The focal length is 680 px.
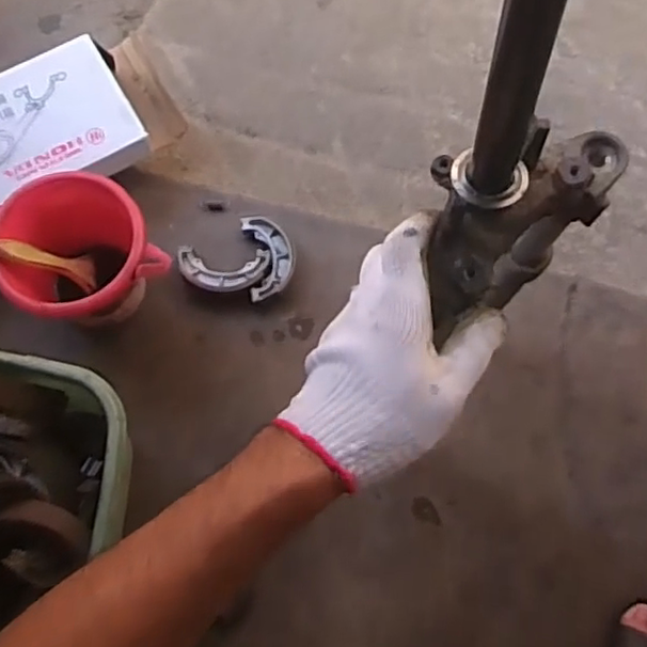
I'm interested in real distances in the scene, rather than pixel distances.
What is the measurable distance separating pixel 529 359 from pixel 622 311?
0.132m

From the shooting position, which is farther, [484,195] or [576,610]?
[576,610]

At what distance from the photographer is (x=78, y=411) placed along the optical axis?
65.8cm

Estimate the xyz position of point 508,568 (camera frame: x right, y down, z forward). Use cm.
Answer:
(19.4, 25.7, 71.4)

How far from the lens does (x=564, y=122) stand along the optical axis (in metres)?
0.953

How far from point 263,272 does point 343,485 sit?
19.03 inches

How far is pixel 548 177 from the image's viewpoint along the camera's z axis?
1.300 ft

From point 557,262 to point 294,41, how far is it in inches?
19.25

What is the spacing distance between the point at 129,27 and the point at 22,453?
63.7 centimetres

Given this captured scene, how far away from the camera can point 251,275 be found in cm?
79.5

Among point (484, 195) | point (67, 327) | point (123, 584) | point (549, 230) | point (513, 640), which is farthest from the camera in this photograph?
point (67, 327)

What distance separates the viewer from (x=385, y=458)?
1.136ft

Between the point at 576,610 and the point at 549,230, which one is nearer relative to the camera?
the point at 549,230

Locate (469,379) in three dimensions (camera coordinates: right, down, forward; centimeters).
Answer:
(7.6, 2.9, 35.5)

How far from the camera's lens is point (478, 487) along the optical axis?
739 millimetres

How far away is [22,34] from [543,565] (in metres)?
0.935

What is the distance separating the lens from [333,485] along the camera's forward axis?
338 millimetres

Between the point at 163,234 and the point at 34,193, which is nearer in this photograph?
the point at 34,193

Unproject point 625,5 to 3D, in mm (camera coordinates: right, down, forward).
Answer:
(480, -505, 1084)

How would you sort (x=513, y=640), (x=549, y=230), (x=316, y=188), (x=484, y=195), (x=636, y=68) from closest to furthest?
(x=484, y=195) < (x=549, y=230) < (x=513, y=640) < (x=316, y=188) < (x=636, y=68)

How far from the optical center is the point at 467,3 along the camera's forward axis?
1.028 meters

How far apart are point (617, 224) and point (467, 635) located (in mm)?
537

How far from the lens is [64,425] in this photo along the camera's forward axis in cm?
64.2
